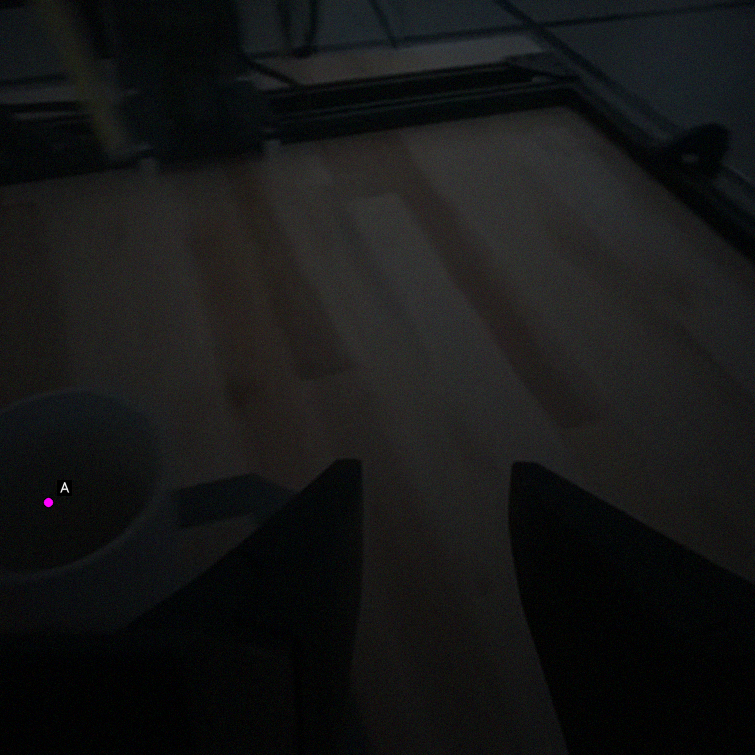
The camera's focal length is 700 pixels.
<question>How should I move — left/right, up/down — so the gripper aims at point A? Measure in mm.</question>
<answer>Needs 145 millimeters to the left and 98 millimeters down to point at point A.</answer>
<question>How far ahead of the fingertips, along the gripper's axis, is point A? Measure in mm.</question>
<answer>Looks like 156 millimeters.</answer>
